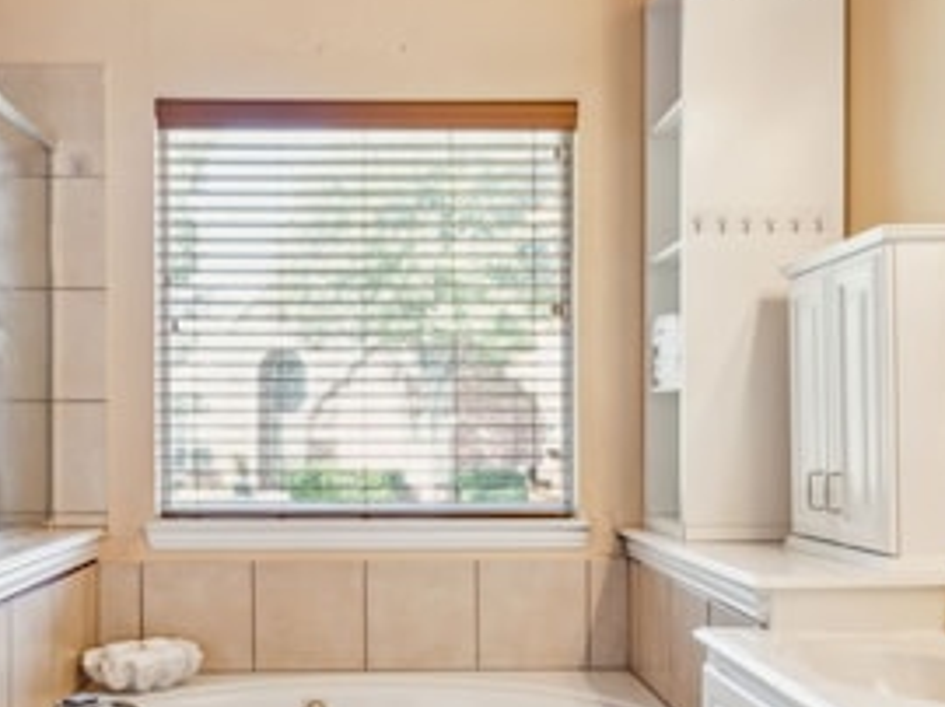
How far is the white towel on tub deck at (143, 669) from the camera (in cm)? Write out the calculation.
Endpoints: (82, 673), (204, 658)
Real size ~ 29.9 cm
Apparent size = sqrt((204 - 82)**2 + (673 - 658)**2) = 123 px
Focal length ~ 1140 px
Depth = focal length * real size / apparent size = 1140 * 29.9 / 123 = 277.1 cm
